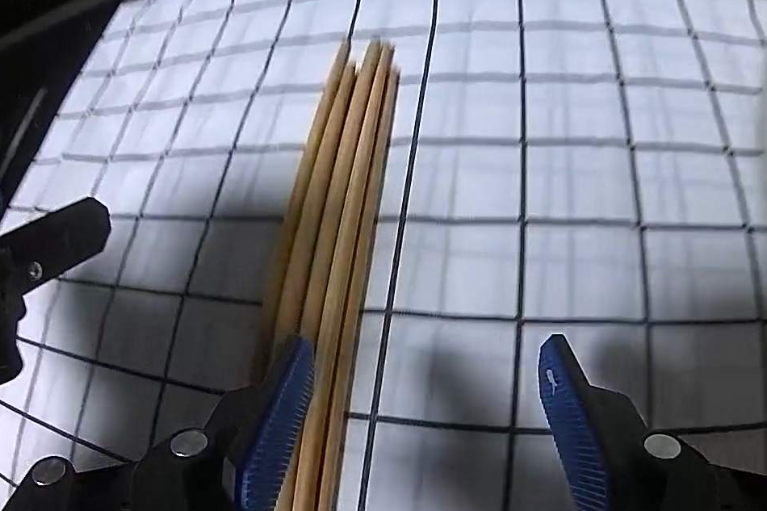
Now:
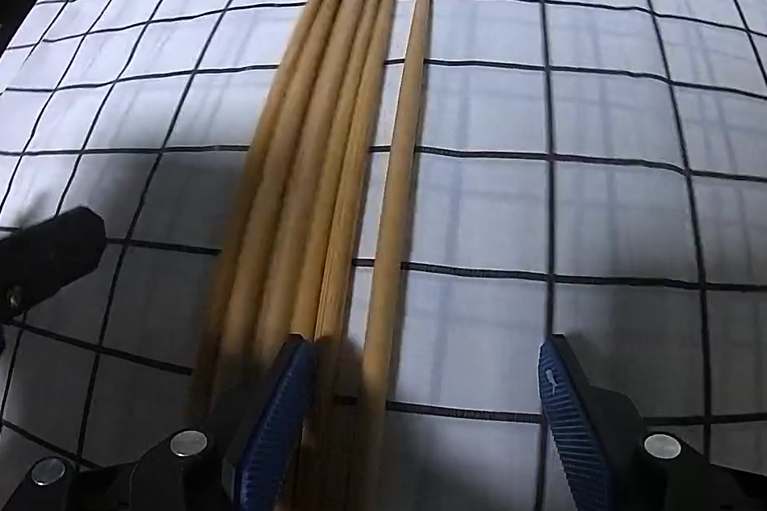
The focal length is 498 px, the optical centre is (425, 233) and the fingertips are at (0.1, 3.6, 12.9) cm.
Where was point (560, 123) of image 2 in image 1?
[532, 190]
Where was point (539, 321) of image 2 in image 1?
[510, 354]
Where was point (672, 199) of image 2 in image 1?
[624, 251]
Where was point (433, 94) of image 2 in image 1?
[429, 169]
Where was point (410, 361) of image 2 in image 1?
[408, 386]
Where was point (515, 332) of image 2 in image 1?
[491, 364]
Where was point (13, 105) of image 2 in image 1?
[70, 172]
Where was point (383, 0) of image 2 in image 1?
[388, 81]
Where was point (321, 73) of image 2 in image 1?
[338, 151]
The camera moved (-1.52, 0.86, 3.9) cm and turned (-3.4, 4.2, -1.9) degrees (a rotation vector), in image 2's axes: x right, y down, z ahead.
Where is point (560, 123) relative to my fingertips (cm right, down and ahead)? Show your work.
Match in image 1: (532, 190)
Lens distortion: small
Corrected for the turn = (532, 190) rotated by (3.4, -4.2, 1.9) degrees = (497, 164)
Disparity in x = 497 − 560 = -63 px
Pixels from centre = 497 − 425 = 72 px
Depth = (focal length × move right − pixels from centre × move ahead) / disparity = (498 × (-1.52) − 72 × 3.9) / (-63) = (-756.96 − 280.8) / (-63) = -1037.76 / (-63) = 16.5 cm
Right of the camera ≈ 4.7 cm
Down from the camera ≈ -3.8 cm
Offset = (right, down, depth) − fingertips = (4.7, -3.8, 16.5) − (0.1, 3.6, 12.9) = (4.6, -7.4, 3.6) cm
Would closing now pinch that exact spot? no
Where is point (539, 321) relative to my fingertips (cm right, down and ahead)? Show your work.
Match in image 1: (510, 354)
Lens distortion: small
Corrected for the turn = (510, 354) rotated by (3.4, -4.2, 1.9) degrees = (469, 324)
Disparity in x = 469 − 539 = -70 px
Pixels from centre = 469 − 425 = 44 px
Depth = (focal length × move right − pixels from centre × move ahead) / disparity = (498 × (-1.52) − 44 × 3.9) / (-70) = (-756.96 − 171.6) / (-70) = -928.56 / (-70) = 13.3 cm
Right of the camera = (x − centre x) × depth / focal length = (539 − 425) × 13.3 / 498 = 3.0 cm
Down from the camera = (y − centre y) × depth / focal length = (321 − 233) × 13.3 / 498 = 2.4 cm
Offset = (right, down, depth) − fingertips = (3.0, 2.4, 13.3) − (0.1, 3.6, 12.9) = (2.9, -1.2, 0.4) cm
Would closing now pinch that exact spot? maybe
